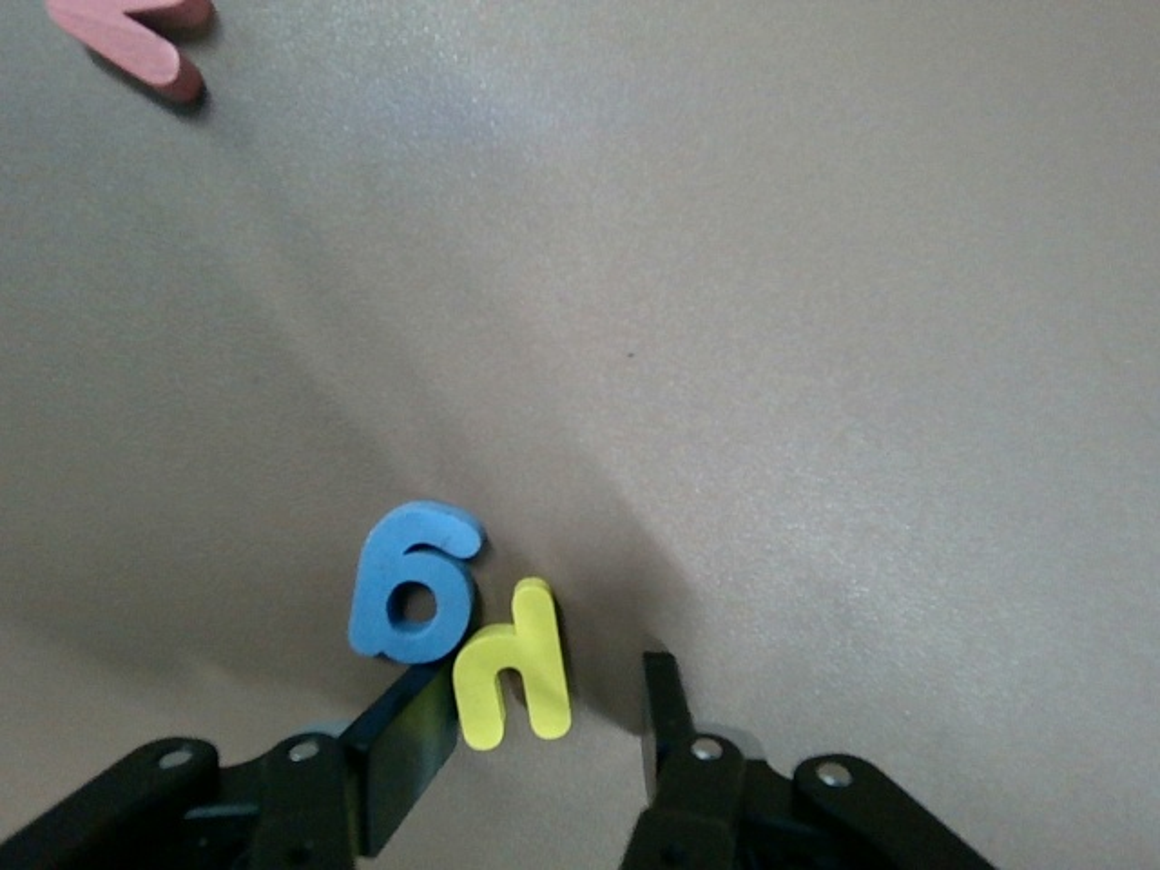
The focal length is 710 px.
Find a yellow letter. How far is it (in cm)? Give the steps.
Pixel: (526, 644)
Opposite edges: (453, 672), (561, 655)
Size in pixels = sqrt((561 - 453)^2 + (672 - 655)^2) = 109 px
True size ≈ 2.2 cm
Depth = focal length * true size / size in pixels = 710 * 2.2 / 109 = 14.3 cm
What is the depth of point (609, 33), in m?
0.135
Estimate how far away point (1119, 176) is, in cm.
14.4
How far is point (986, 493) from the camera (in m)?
0.152
